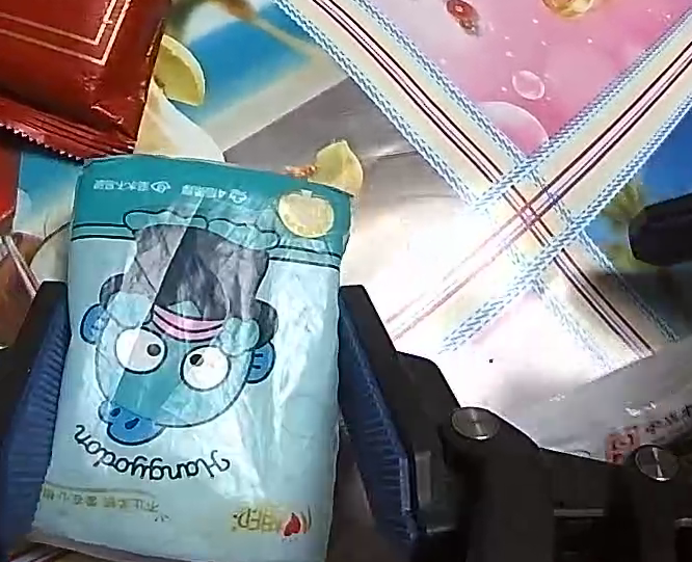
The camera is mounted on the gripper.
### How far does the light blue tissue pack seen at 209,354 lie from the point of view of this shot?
10.3 centimeters.

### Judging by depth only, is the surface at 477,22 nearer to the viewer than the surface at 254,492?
No.

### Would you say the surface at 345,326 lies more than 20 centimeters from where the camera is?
No.

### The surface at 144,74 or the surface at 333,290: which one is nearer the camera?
The surface at 333,290.

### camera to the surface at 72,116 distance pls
13.0 centimeters.

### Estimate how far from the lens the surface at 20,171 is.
13.0 centimeters.

